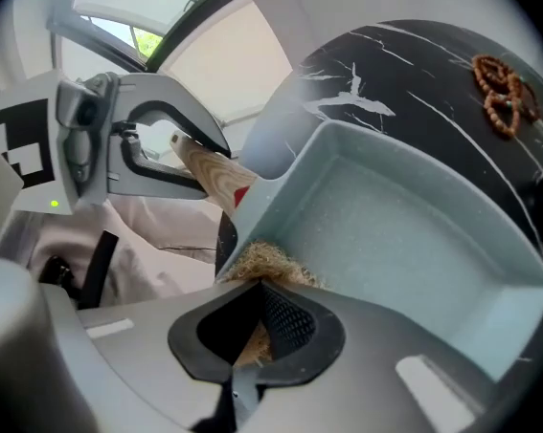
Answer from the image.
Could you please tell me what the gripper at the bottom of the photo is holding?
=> Something brown and bristly
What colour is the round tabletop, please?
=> The tabletop is black with white veins.
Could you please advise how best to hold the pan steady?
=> Grip it firmly by its wooden handle and keep it level.
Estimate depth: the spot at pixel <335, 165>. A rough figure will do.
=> 107mm
